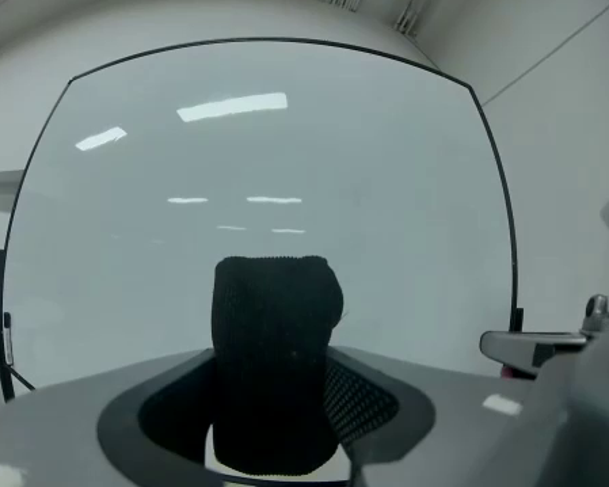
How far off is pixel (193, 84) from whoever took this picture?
12.8 inches.
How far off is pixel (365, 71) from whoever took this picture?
14.9 inches.
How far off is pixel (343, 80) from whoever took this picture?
14.3 inches.
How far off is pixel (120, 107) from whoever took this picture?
11.9 inches.
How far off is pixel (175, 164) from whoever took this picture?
11.4 inches.
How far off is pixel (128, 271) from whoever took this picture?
9.8 inches.
